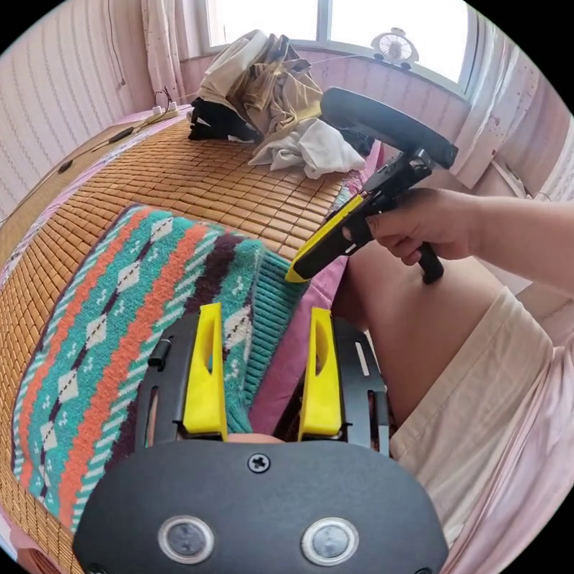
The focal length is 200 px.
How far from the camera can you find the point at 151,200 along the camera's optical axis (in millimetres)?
390

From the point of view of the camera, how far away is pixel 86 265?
211 millimetres

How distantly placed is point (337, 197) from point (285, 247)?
194 millimetres

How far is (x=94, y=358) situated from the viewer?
17.1 cm

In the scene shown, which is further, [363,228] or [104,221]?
[104,221]

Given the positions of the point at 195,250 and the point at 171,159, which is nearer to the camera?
the point at 195,250

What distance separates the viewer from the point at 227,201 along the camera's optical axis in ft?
1.259

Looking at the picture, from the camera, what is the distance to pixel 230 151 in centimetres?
51.0

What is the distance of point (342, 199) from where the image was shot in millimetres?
423

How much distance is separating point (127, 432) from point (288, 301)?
26.1 cm

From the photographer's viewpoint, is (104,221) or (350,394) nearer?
(350,394)

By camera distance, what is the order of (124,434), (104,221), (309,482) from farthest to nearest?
(104,221) → (124,434) → (309,482)

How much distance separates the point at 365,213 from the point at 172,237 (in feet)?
0.774

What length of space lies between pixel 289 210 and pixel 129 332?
1.100 feet

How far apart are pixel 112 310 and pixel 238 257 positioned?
0.593 feet

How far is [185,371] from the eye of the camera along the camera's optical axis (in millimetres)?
71

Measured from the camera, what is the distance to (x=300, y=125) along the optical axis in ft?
1.376

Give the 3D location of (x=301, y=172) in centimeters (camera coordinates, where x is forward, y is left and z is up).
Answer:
(45.7, -4.0, 27.7)

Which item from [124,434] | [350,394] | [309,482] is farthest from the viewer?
[124,434]

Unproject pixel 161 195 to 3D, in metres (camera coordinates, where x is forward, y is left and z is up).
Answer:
(0.399, 0.289, 0.223)

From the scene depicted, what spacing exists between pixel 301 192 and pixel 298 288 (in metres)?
0.247

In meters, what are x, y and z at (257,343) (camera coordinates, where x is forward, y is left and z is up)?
(0.234, 0.035, -0.067)

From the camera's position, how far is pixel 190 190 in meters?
0.404
